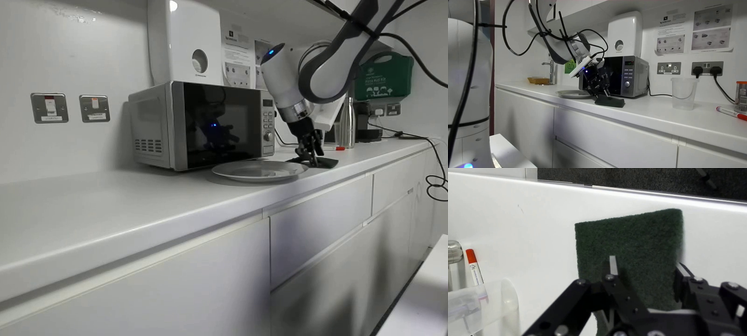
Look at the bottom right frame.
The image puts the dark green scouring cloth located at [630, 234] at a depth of 18.1 cm.
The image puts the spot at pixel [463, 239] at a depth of 53.5 cm.
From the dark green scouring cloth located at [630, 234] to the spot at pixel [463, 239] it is 54.9 cm.
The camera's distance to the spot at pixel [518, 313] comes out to 40.4 cm.
